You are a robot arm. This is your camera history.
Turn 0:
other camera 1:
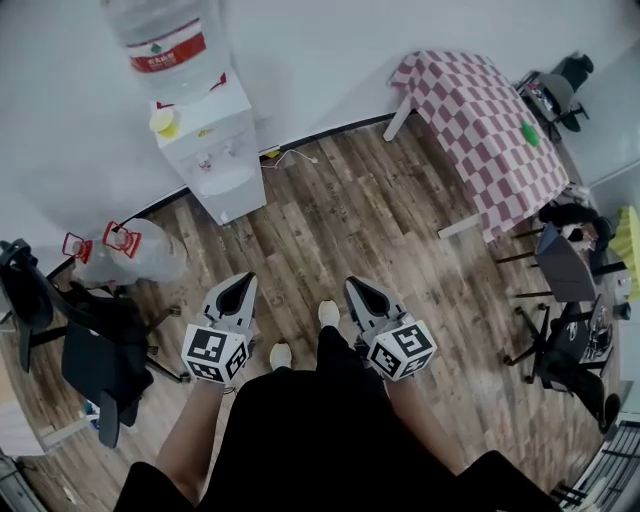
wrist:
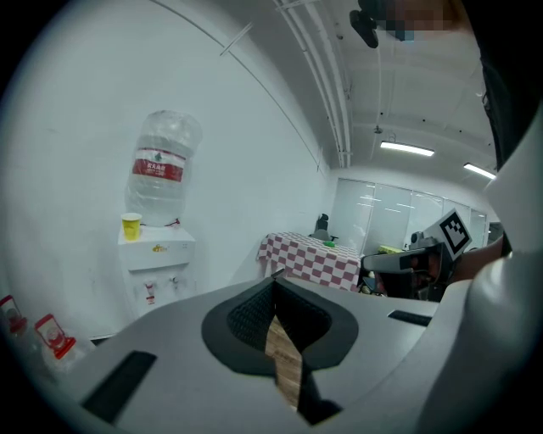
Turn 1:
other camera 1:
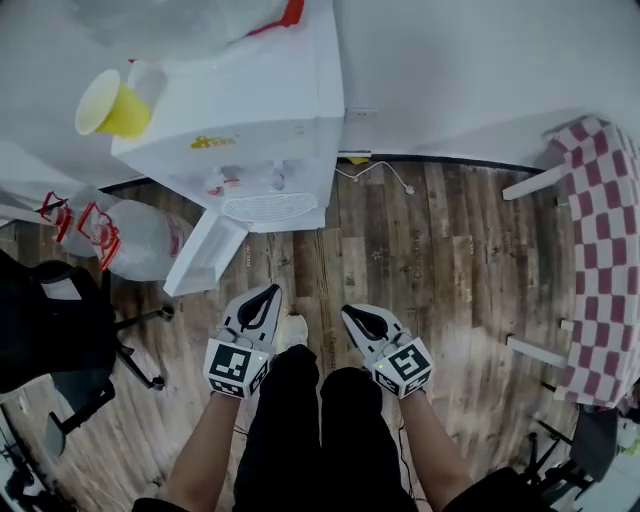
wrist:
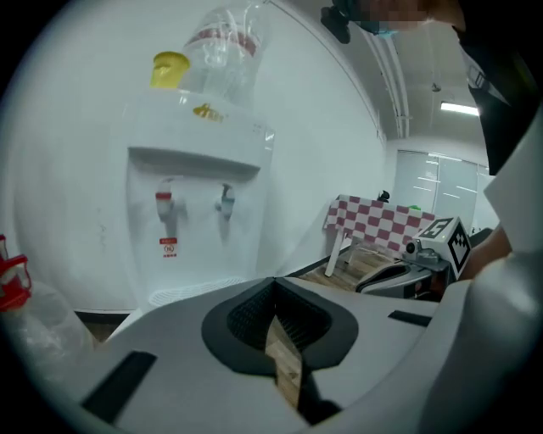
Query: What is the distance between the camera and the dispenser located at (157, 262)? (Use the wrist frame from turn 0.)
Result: Roughly 14.0 inches
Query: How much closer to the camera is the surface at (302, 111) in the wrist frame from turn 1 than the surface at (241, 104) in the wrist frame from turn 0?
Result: 6.5 inches
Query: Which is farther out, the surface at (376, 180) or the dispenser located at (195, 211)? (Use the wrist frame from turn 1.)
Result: The surface at (376, 180)
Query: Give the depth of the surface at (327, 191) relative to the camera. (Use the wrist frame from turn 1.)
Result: Roughly 37.7 inches
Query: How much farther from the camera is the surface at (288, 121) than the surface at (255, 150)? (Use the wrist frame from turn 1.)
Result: Roughly 13.7 inches
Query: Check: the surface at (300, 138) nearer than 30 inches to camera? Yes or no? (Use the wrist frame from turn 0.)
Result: No
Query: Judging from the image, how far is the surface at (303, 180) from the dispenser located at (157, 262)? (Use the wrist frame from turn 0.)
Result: Roughly 80.4 inches
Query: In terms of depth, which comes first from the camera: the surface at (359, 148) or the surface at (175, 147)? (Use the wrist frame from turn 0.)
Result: The surface at (175, 147)
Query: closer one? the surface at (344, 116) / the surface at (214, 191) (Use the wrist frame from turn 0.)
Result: The surface at (214, 191)
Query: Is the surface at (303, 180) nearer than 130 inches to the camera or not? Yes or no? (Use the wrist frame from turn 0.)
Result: Yes
